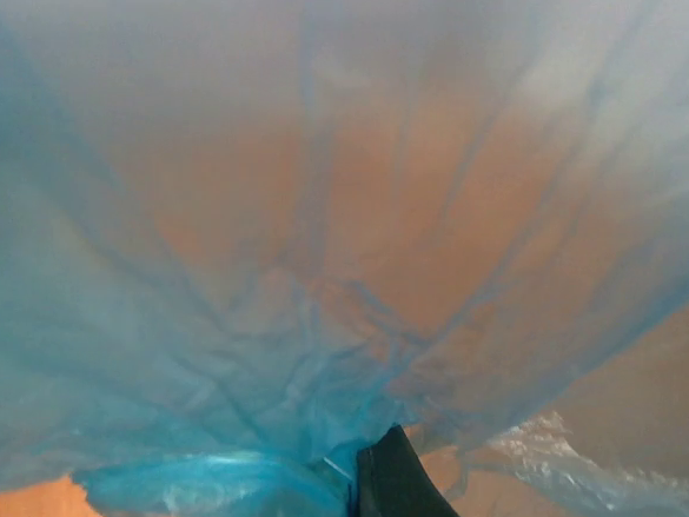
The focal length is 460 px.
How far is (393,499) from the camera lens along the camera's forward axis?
5.5cm

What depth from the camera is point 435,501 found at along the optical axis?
5.5 centimetres

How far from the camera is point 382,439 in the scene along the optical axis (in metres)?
0.070

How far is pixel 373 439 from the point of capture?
0.230 ft
